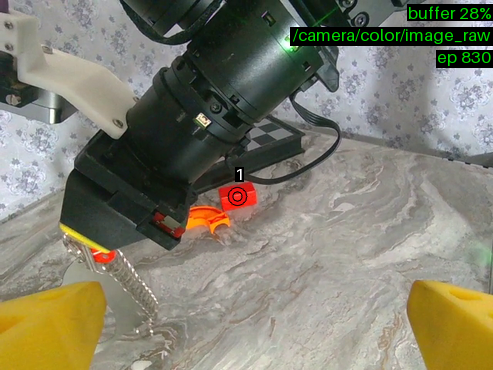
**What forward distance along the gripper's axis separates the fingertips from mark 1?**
377 millimetres.

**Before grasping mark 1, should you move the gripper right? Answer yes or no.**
No.

